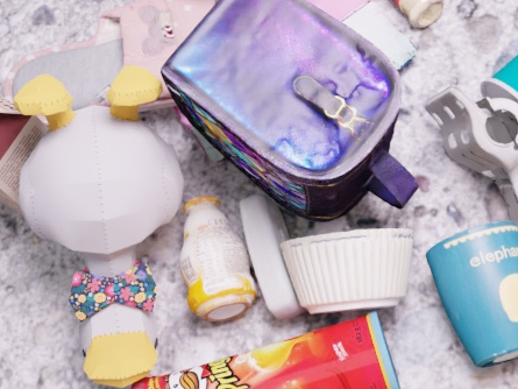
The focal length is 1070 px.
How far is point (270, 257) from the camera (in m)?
0.94
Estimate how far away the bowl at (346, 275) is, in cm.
91.4
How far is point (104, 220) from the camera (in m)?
0.87
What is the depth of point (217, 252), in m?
0.93
